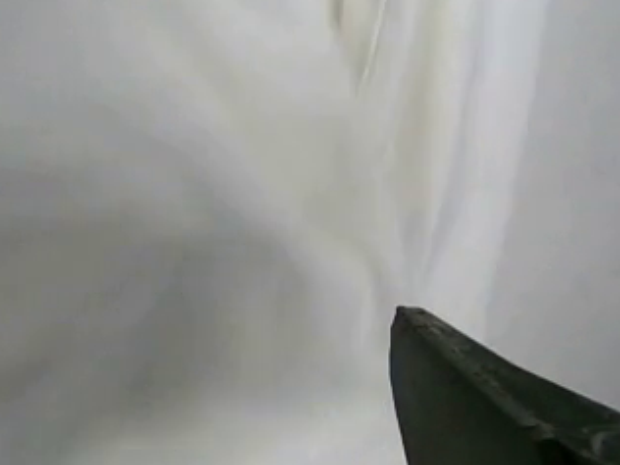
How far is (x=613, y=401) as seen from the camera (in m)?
0.360

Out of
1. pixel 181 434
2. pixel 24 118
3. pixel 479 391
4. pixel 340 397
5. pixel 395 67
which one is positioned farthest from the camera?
pixel 340 397

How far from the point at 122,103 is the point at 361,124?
0.242 ft

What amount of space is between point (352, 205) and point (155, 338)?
7.3cm

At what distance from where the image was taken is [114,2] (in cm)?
18.1

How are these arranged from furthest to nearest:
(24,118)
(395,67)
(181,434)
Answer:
(181,434) → (395,67) → (24,118)

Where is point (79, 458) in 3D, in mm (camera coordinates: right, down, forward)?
(-73, 72, 236)

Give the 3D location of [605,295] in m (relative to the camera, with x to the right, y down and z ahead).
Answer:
(0.115, 0.025, 0.322)

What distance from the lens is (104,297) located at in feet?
0.706

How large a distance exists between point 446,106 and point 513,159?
0.122ft

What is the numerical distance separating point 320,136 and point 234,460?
0.119 metres

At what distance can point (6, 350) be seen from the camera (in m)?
0.207

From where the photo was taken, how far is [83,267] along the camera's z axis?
8.18 inches

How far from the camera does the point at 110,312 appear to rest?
0.219 m

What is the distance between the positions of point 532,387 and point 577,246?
0.685 ft

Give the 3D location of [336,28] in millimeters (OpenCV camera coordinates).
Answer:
(7, -56, 214)

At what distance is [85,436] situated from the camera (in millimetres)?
234

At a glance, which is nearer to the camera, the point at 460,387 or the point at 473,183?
the point at 460,387

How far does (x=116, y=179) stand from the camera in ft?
0.660

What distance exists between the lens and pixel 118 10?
0.598ft

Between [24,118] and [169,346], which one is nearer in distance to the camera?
[24,118]

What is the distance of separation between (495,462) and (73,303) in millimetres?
144

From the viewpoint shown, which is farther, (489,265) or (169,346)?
(489,265)
